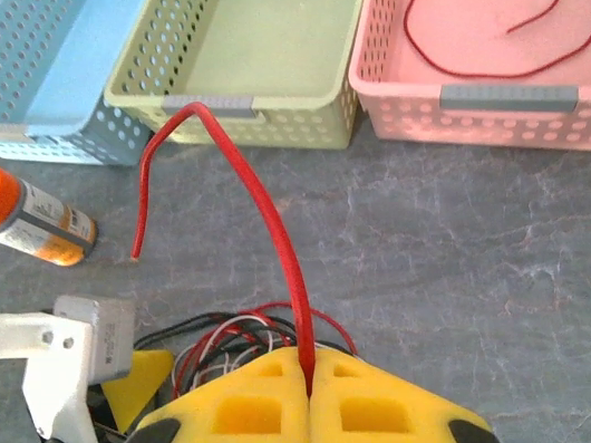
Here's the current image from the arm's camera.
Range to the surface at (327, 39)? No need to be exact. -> 43 cm
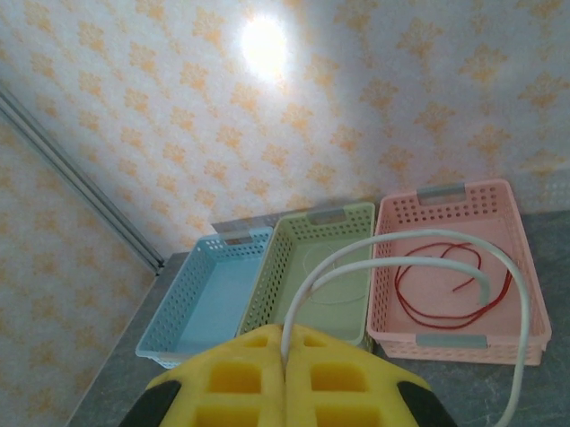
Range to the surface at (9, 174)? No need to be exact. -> 73 cm
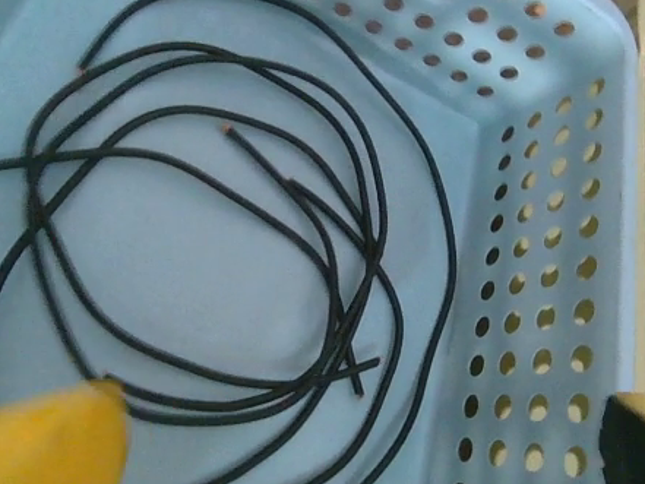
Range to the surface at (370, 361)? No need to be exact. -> 21 cm
